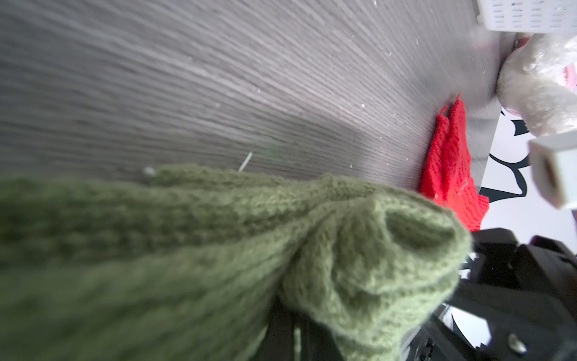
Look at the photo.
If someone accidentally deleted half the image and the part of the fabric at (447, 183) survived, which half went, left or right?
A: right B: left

B

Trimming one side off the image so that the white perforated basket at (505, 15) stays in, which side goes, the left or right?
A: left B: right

A

